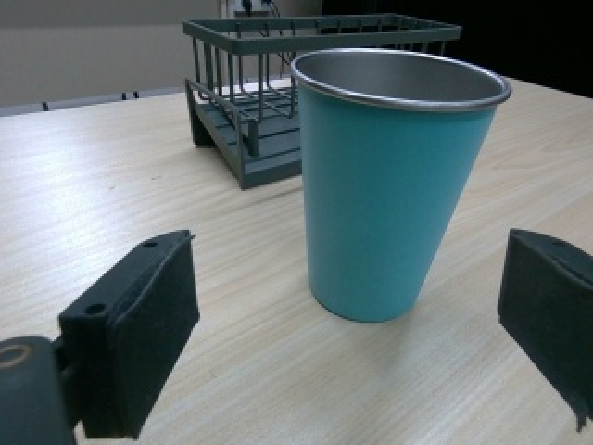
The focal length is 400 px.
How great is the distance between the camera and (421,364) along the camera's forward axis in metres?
0.178

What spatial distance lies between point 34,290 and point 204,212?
0.106m

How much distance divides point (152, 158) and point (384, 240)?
248 mm

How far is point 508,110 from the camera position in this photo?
502mm

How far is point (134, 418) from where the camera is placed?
0.236ft

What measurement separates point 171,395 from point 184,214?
5.36 inches

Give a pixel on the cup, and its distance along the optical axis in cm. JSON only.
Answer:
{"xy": [388, 186], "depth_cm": 14.5}

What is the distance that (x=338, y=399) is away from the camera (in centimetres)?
16.3

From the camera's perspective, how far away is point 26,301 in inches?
7.97

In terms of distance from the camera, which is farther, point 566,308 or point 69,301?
point 69,301

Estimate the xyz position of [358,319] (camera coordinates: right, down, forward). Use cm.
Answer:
(3.1, 4.8, 19.6)

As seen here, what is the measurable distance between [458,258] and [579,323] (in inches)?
6.96

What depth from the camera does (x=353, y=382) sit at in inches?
6.69

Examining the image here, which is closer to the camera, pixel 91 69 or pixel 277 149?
pixel 277 149

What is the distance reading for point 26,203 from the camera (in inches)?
11.06

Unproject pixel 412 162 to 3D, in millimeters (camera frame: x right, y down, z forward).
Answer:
(40, -21, 137)

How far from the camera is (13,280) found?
0.214 metres

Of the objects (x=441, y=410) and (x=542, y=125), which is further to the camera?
(x=542, y=125)
